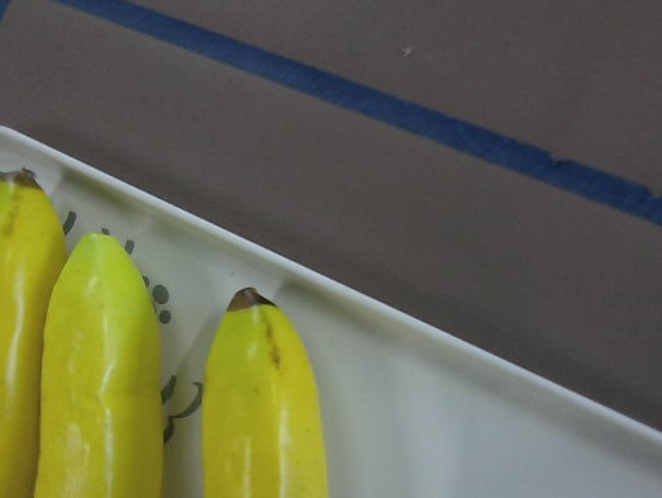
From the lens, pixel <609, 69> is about 195 mm away.
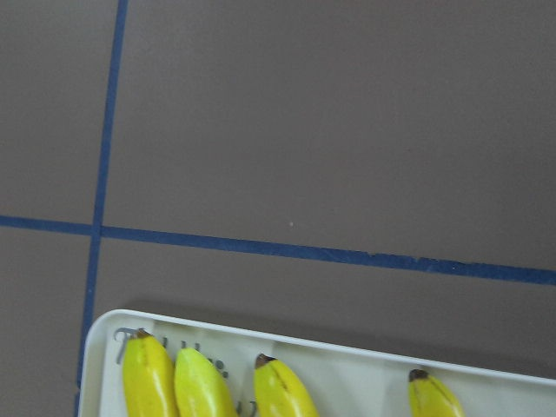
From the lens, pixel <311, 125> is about 318 mm away.
